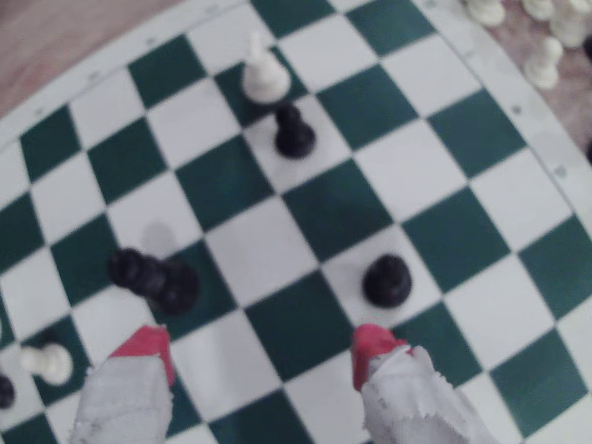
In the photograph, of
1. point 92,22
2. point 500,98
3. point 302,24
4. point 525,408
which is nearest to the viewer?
point 525,408

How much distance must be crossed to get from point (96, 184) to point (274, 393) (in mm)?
135

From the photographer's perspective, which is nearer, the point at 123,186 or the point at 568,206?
the point at 568,206

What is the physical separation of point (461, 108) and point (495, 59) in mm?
38

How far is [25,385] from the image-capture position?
233 mm

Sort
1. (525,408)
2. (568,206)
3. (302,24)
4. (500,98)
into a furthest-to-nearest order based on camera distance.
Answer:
(302,24) → (500,98) → (568,206) → (525,408)

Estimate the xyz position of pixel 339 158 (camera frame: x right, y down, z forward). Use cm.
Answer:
(2.0, -2.9, 24.8)

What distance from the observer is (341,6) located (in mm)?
279

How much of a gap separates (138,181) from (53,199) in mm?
51

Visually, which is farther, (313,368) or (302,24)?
(302,24)

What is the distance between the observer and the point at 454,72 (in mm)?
256

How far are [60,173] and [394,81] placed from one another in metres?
0.178

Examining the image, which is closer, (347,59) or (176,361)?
(176,361)

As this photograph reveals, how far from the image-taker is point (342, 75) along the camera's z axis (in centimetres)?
26.3

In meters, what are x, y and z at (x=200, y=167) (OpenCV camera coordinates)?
(-0.045, -0.026, 0.256)

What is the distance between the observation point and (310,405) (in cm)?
21.5

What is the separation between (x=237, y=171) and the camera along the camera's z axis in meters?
0.253

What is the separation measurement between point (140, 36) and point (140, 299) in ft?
0.502

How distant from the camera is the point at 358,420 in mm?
211

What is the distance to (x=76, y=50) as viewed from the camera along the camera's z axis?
30.1cm

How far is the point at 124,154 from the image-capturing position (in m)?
0.265

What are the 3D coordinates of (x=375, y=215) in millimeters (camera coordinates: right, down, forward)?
(34, -3, 237)

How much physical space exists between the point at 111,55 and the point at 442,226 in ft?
0.673
